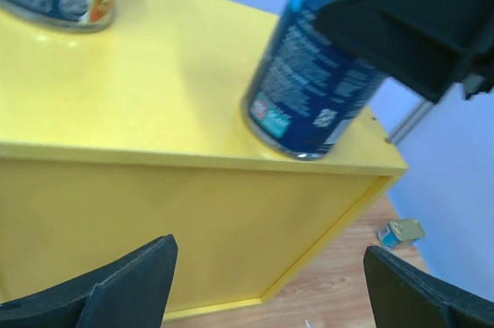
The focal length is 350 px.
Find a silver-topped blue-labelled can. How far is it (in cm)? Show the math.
Position in the image: (310, 86)
Edges: (267, 49), (369, 97)
Size in pixels = sqrt((369 - 267)^2 + (97 - 49)^2) = 113 px
True size: about 7.5 cm
Distance from the camera = focal length * true size / size in pixels = 350 * 7.5 / 113 = 23.2 cm
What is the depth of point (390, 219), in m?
0.865
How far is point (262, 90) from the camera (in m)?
0.240
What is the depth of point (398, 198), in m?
0.962
